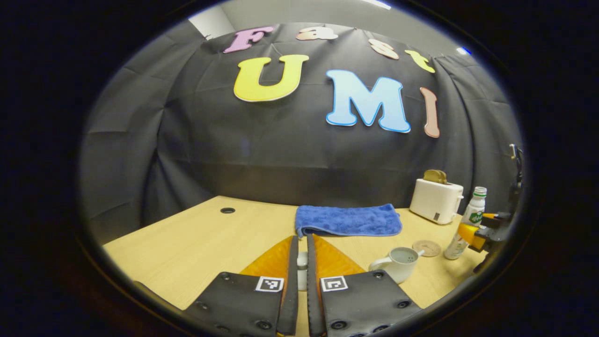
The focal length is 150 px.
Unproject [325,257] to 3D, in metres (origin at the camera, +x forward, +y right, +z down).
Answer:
(0.093, 0.020, 0.075)

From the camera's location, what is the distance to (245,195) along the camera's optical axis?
0.59 meters

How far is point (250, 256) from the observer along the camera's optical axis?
0.808ft

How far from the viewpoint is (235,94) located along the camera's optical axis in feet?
1.62

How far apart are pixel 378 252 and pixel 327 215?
208mm

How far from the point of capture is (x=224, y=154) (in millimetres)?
535

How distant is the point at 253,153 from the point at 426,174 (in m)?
0.70

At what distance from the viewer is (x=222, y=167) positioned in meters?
0.55

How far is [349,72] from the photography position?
1.656 ft

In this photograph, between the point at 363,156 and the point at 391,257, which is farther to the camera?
the point at 363,156

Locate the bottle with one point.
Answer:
[476, 205]

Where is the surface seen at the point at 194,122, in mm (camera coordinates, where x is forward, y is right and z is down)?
(489, -447, -232)

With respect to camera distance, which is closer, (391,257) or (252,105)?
(391,257)

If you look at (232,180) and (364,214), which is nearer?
(364,214)

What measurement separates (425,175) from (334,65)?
670 mm

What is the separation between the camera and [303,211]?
0.46 m

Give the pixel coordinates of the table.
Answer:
(197,243)

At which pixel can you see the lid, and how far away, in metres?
[302, 270], 0.079 metres

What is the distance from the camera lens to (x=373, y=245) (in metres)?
0.29

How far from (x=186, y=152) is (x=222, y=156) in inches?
7.57
